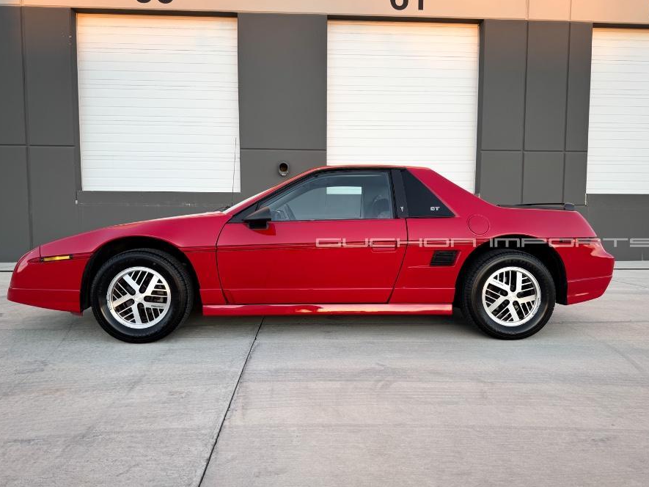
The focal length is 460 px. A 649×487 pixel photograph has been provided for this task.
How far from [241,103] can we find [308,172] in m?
5.24

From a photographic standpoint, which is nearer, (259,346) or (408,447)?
(408,447)

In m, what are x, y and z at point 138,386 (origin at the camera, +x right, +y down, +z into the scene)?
(-1.12, 0.86, 2.78)

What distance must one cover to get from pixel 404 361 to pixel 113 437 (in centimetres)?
188

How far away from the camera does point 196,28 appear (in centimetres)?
848

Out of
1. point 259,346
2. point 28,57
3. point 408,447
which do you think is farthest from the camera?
point 28,57

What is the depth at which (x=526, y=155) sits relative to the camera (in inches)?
348

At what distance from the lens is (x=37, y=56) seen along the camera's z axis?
27.0 feet

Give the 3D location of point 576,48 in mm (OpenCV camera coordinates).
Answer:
(4746, -3674, 8682)

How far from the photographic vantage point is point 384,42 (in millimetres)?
8735

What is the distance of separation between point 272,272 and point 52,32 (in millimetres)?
7496

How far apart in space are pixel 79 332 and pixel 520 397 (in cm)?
347

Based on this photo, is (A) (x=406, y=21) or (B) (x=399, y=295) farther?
(A) (x=406, y=21)

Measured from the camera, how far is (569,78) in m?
8.74

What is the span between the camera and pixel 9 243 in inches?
332

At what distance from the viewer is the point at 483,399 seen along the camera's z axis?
8.53 ft

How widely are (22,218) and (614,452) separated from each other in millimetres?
9442

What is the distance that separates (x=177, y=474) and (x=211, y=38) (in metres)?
8.28

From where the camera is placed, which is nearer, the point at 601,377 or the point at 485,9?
the point at 601,377

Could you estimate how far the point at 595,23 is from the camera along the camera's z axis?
8.70 metres

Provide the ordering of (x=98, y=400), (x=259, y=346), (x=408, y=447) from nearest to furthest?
1. (x=408, y=447)
2. (x=98, y=400)
3. (x=259, y=346)

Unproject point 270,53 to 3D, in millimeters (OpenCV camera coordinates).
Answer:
(-990, -3455, 8407)

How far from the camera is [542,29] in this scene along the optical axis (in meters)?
8.64
